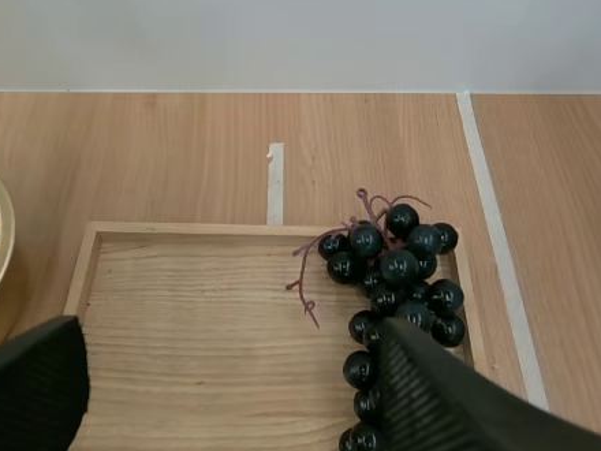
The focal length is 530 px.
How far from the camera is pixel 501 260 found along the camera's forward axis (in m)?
0.38

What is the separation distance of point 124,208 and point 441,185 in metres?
0.24

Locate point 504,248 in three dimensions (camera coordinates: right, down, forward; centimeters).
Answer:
(14.8, 1.6, 38.7)

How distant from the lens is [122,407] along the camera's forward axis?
318 mm

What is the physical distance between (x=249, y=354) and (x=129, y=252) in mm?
113

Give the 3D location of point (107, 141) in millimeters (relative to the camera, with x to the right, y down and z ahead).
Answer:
(-160, -70, 432)

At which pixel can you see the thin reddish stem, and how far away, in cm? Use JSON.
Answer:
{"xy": [301, 278], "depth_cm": 36.2}

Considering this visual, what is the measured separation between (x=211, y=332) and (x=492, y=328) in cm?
18.5

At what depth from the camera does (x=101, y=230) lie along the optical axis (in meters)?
0.36

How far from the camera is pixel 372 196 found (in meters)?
0.41

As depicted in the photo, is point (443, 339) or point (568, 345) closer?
point (443, 339)

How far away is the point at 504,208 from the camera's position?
0.40 metres

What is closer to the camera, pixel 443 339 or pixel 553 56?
pixel 443 339

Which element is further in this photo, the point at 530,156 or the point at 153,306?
the point at 530,156

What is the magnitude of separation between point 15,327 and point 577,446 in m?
0.36

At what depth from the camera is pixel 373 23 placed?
1.315 ft

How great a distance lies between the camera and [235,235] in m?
0.36

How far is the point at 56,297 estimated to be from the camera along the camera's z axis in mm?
362
